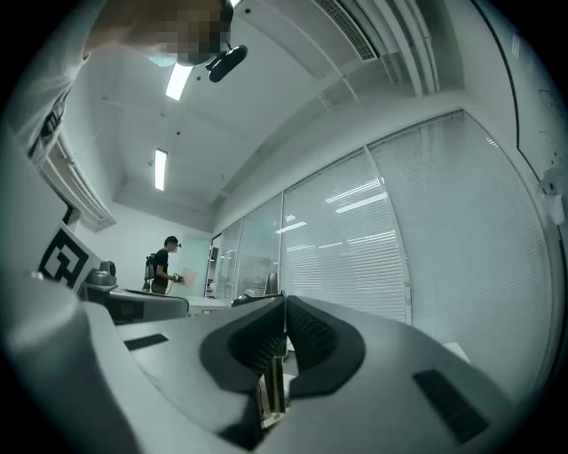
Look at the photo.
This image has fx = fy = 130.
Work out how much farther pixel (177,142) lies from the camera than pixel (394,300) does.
about 1.17 m
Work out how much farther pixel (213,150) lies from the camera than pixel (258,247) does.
about 0.27 m
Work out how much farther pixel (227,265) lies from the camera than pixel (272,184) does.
about 0.50 m
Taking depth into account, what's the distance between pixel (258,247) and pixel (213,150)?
about 1.97 m
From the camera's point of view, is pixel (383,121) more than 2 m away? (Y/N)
N
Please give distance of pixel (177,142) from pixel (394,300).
about 3.45 m
